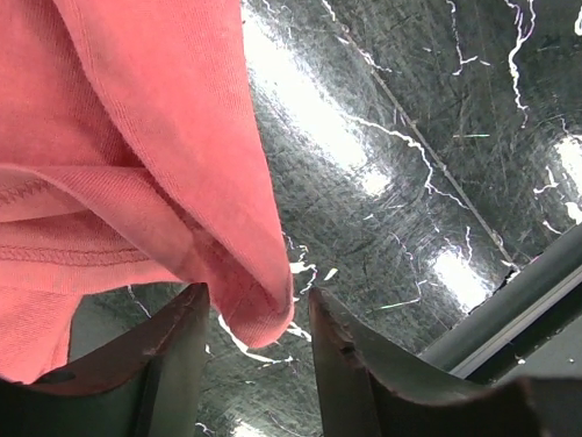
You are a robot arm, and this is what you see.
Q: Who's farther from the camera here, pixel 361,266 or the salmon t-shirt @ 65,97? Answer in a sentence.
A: Between pixel 361,266 and the salmon t-shirt @ 65,97, the greater distance from the camera belongs to pixel 361,266.
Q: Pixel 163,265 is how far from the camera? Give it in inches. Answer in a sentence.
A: The range from the camera to pixel 163,265 is 5 in.
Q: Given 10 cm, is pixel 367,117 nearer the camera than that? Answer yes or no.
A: no
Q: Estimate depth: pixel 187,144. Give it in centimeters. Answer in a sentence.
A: The distance from the camera to pixel 187,144 is 13 cm.
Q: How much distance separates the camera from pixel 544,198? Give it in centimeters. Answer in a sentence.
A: The estimated depth of pixel 544,198 from the camera is 19 cm.
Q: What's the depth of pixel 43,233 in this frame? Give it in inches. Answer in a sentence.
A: The camera sees pixel 43,233 at a depth of 5 in.
